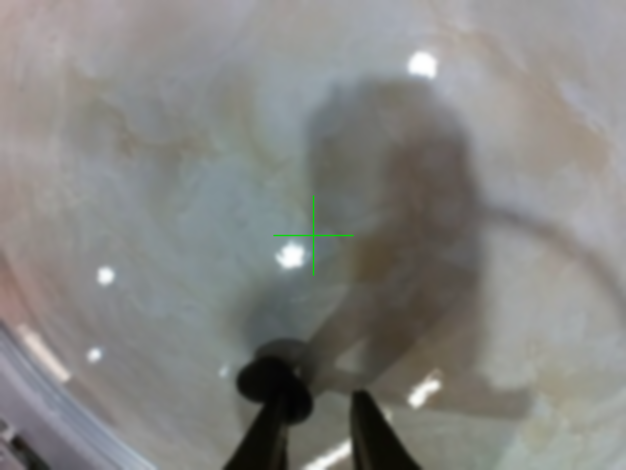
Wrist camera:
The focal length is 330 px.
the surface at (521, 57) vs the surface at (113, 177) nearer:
surface at (521, 57)
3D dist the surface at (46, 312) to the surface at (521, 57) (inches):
9.1
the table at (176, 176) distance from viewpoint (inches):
3.6
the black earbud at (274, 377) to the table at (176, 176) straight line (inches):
2.7
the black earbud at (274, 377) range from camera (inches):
3.9
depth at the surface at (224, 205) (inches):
3.5
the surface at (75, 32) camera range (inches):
3.3
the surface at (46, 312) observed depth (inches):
5.6
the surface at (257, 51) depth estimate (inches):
2.9
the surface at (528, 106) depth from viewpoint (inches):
2.4
